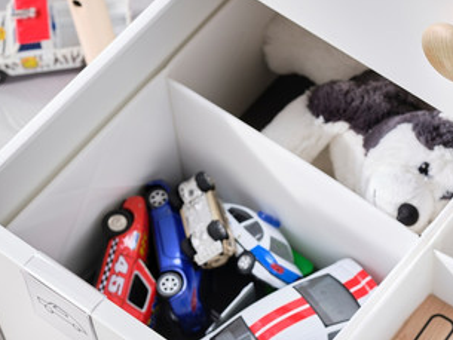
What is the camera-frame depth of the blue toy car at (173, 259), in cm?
124.9
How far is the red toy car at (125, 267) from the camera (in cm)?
123.3
